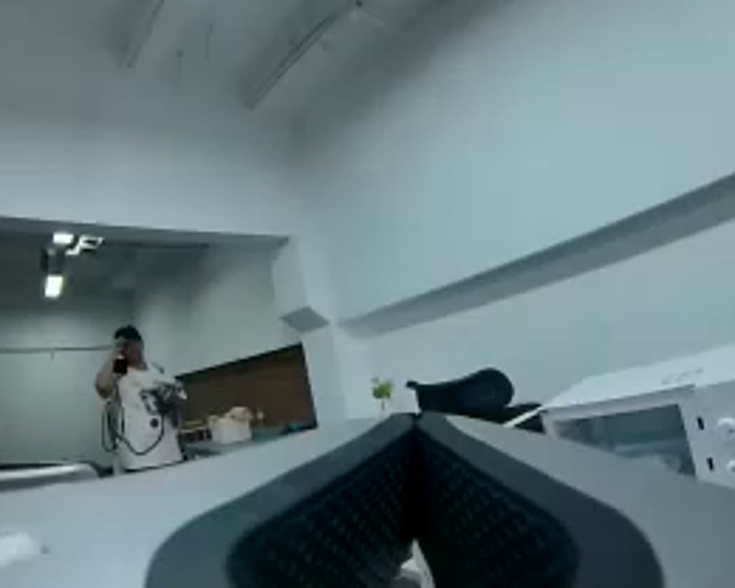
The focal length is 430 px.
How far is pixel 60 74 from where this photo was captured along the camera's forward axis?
2.12m

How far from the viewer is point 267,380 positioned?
13.116 feet

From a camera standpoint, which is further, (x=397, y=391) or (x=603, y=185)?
(x=397, y=391)

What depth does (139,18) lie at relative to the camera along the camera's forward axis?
7.236 feet

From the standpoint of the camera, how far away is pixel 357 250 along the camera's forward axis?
2.79 meters

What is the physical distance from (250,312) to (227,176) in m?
1.54

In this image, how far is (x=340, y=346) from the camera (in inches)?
116.84

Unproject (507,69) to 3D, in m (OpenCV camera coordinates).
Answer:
(0.688, -1.117, 1.855)

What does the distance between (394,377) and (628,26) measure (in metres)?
2.39

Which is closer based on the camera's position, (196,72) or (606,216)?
(606,216)

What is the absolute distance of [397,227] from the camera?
98.76 inches

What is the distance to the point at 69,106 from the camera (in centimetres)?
215.6

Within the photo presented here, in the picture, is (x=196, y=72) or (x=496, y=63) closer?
(x=496, y=63)

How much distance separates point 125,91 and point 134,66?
8.54 inches

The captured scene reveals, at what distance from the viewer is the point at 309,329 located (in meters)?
3.17

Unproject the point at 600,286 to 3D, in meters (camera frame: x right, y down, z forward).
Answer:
(1.048, -0.003, 1.763)

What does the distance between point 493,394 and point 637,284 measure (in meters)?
0.92
